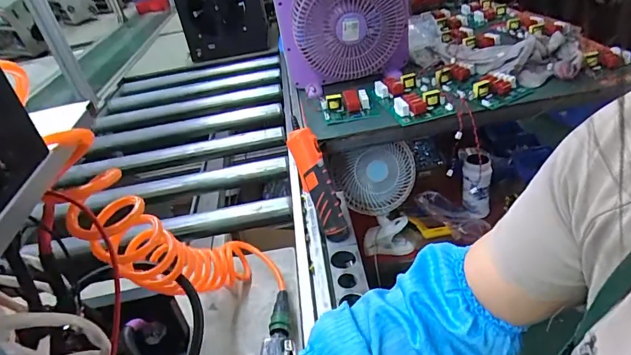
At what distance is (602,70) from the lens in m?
0.913

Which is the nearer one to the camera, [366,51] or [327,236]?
[327,236]

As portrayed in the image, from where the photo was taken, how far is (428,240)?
107.6 centimetres

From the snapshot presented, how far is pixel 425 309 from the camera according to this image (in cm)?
35.4

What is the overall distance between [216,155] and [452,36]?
69.5cm

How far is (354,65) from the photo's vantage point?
99.2cm

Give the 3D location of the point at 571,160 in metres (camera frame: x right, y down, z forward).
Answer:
(0.160, -0.011, 0.258)

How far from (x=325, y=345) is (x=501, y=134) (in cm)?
117.0

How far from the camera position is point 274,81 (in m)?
1.293

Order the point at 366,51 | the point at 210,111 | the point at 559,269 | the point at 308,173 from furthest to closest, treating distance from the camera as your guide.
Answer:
the point at 210,111, the point at 366,51, the point at 308,173, the point at 559,269

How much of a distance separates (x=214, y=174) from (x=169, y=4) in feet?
4.935

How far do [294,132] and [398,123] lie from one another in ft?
0.928

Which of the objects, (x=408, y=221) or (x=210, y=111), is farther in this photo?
(x=210, y=111)

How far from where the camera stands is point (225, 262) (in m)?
0.581

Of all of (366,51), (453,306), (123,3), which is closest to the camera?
(453,306)

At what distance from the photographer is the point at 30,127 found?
0.279 metres

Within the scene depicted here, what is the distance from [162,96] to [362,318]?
1.127 metres

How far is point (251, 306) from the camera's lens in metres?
0.569

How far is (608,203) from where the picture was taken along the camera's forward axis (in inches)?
9.06

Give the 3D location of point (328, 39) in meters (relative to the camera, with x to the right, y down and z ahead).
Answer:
(0.030, -0.313, 0.938)

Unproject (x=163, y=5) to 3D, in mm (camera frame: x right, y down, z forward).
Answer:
(-748, -846, 2034)

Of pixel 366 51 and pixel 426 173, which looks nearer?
pixel 366 51

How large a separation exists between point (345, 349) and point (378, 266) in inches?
29.08
